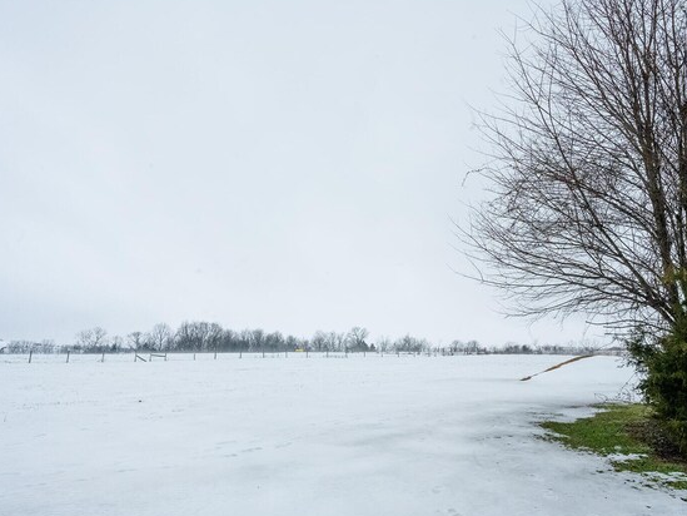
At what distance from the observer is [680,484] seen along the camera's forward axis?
15.5 feet

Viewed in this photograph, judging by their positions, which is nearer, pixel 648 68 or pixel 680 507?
pixel 680 507

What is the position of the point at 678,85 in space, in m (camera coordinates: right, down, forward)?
(4.81, -2.47, 6.16)

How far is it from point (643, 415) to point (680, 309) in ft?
13.5

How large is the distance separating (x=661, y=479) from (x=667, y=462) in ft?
3.05

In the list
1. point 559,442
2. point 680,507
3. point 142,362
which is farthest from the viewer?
point 142,362

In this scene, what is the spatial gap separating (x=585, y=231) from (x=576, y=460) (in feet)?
11.3

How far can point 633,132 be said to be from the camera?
626 centimetres

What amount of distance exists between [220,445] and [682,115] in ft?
28.5

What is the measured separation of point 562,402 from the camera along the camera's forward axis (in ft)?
42.7

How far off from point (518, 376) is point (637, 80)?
76.6 ft

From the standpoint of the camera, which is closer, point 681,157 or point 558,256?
point 681,157

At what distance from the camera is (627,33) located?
640 centimetres

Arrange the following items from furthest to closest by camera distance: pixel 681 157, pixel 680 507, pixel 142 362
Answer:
pixel 142 362 > pixel 681 157 > pixel 680 507

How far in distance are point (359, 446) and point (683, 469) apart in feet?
14.1

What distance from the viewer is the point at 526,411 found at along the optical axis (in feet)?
35.4

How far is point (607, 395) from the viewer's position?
15603 millimetres

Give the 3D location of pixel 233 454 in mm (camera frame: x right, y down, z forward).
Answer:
(-1724, 3056, 6515)

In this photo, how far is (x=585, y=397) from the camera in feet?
47.9

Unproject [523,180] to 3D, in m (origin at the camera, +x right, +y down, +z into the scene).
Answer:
(2.83, -1.21, 6.70)

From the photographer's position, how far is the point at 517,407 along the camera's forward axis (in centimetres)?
1149

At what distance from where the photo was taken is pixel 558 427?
27.8ft

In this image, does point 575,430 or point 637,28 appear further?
point 575,430
